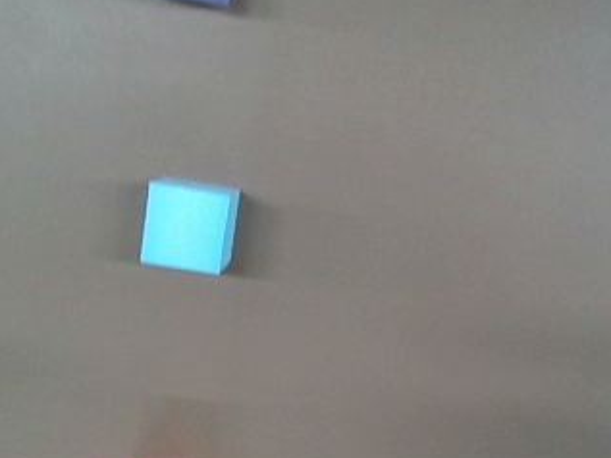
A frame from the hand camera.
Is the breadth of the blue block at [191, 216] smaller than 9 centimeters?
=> yes
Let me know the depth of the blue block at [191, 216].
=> Close to 21.4 inches.
